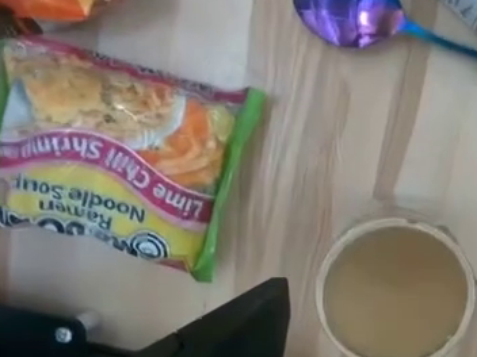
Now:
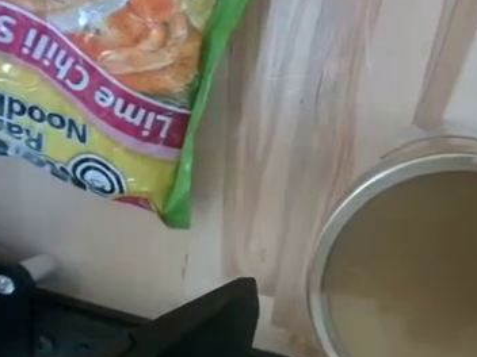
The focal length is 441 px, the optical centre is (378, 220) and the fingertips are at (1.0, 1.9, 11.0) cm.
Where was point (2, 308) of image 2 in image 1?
[59, 356]
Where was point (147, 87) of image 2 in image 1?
[188, 182]
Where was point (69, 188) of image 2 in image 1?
[124, 256]
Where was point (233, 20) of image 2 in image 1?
[246, 135]
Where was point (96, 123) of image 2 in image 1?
[152, 208]
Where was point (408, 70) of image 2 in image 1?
[367, 161]
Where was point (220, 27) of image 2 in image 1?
[237, 140]
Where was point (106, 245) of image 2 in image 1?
[142, 300]
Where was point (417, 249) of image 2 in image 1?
[375, 272]
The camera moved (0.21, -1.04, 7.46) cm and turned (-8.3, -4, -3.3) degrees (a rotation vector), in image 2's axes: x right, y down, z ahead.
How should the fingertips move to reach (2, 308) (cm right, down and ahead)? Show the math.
In image 1: (59, 356)
Lens distortion: small
Corrected for the turn = (59, 356) rotated by (8.3, 4, 3.3) degrees = (107, 268)
Shift in x = 107 - 2 = 105 px
Pixels from centre = 107 - 378 = -271 px
Depth = (focal length * move right - pixels from centre * move ahead) / shift = (441 * 0.21 - (-271) * 7.46) / 105 = (92.61 - (-2021.66)) / 105 = 2114.27 / 105 = 20.1 cm
Right of the camera: about -17.4 cm
Down from the camera: about 4.1 cm
Offset = (right, down, depth) - fingertips = (-17.4, 4.1, 20.1) - (1.0, 1.9, 11.0) = (-18.4, 2.2, 9.1) cm
If I closed now, would that point be between the fingertips? no
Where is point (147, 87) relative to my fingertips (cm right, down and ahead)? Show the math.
In image 1: (188, 182)
Lens distortion: small
Corrected for the turn = (188, 182) rotated by (8.3, 4, 3.3) degrees = (224, 108)
Shift in x = 224 - 147 = 77 px
Pixels from centre = 224 - 378 = -154 px
Depth = (focal length * move right - pixels from centre * move ahead) / shift = (441 * 0.21 - (-154) * 7.46) / 77 = (92.61 - (-1148.84)) / 77 = 1241.45 / 77 = 16.1 cm
Right of the camera = (x - centre x) * depth / focal length = (147 - 378) * 16.1 / 441 = -8.4 cm
Down from the camera = (y - centre y) * depth / focal length = (87 - 220) * 16.1 / 441 = -4.9 cm
Offset = (right, down, depth) - fingertips = (-8.4, -4.9, 16.1) - (1.0, 1.9, 11.0) = (-9.4, -6.8, 5.1) cm
If I closed now, would that point be between the fingertips? no
